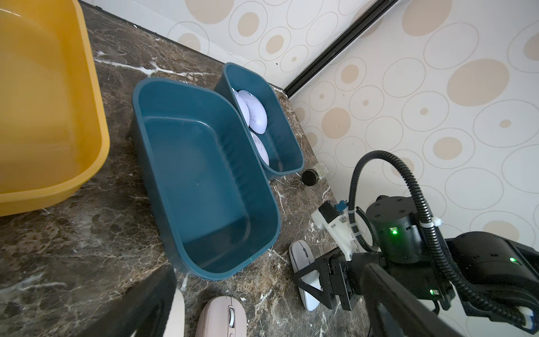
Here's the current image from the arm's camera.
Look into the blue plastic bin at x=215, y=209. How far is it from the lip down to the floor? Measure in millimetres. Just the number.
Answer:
64
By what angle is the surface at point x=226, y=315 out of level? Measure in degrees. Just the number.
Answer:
23
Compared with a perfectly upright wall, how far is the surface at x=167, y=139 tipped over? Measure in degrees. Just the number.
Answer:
90
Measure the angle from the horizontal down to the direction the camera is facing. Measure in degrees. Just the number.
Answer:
35
